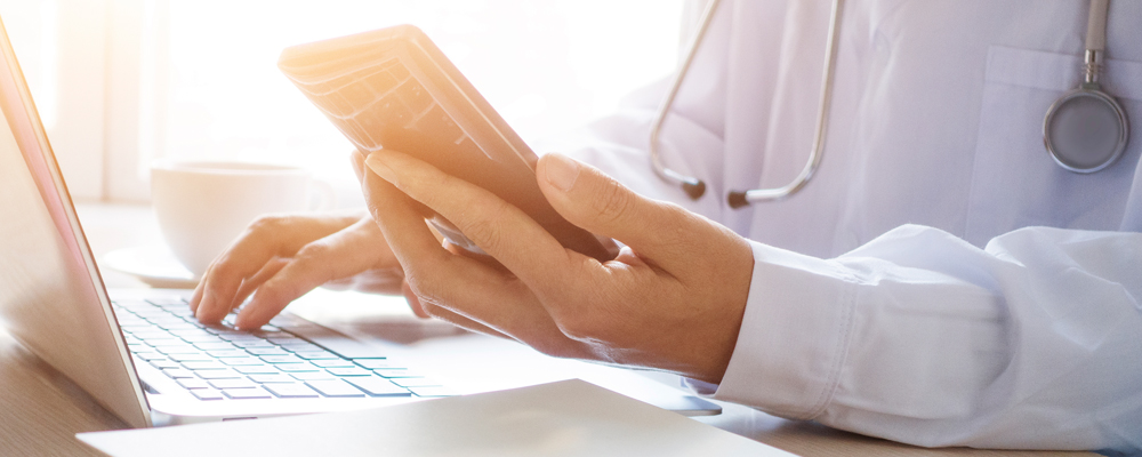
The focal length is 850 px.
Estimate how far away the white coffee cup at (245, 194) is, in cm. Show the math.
Endpoints: (151, 202), (334, 202)
True span ≈ 17.4 cm
Span in the image = 334 − 151 = 183 px
Depth = focal length × true span / span in the image = 850 × 17.4 / 183 = 80.8 cm
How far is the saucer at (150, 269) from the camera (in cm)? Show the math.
Endpoints: (102, 263), (189, 271)
True span ≈ 8.2 cm
Span in the image = √((189 − 102)² + (271 − 263)²) = 87 px
Depth = focal length × true span / span in the image = 850 × 8.2 / 87 = 80.1 cm
